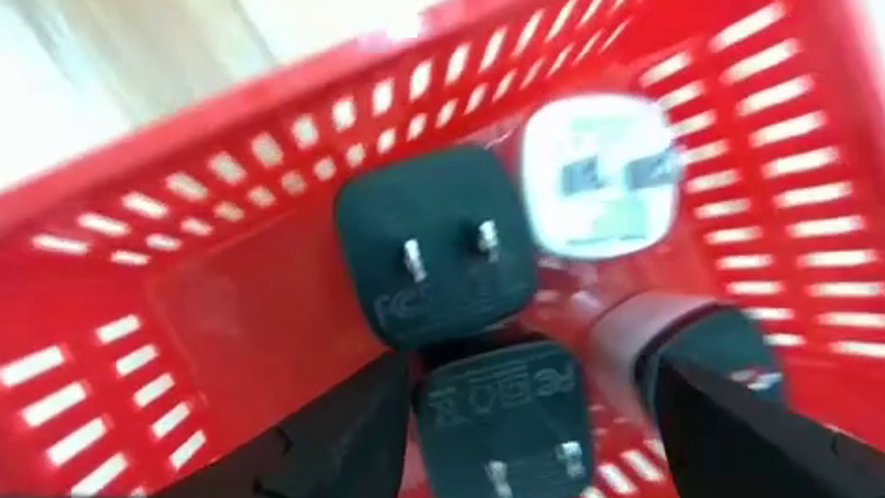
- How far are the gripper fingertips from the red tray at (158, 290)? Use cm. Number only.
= 8.4
